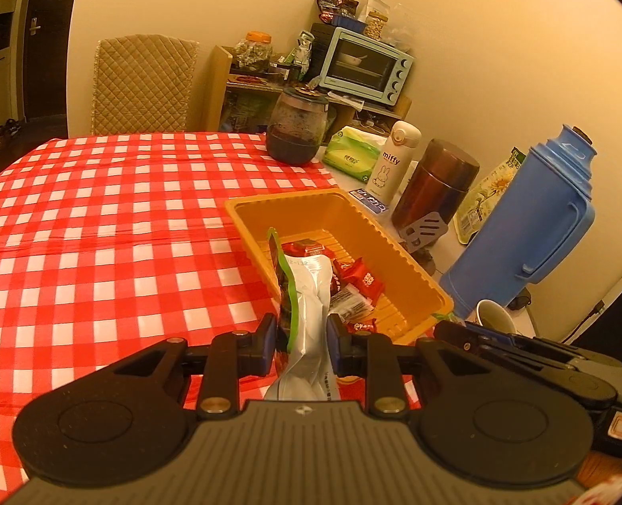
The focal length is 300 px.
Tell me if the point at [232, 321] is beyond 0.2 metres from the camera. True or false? True.
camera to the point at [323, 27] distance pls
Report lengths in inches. About 41.2 inches from the camera.
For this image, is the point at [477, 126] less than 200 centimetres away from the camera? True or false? True.
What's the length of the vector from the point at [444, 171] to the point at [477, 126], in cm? Looks like 75.3 centimetres.
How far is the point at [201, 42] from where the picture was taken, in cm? Its depth is about 103.1 centimetres.
